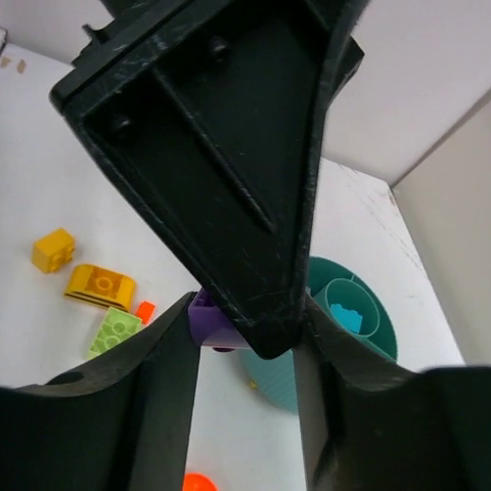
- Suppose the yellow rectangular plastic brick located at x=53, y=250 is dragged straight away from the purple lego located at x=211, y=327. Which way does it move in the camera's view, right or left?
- Left
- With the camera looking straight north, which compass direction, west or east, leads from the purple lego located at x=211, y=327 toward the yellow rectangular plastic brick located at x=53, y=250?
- West
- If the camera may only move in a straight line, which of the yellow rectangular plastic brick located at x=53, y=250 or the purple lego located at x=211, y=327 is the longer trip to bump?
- The yellow rectangular plastic brick
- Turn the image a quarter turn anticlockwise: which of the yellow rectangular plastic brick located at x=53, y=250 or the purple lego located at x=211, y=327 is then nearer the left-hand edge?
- The yellow rectangular plastic brick
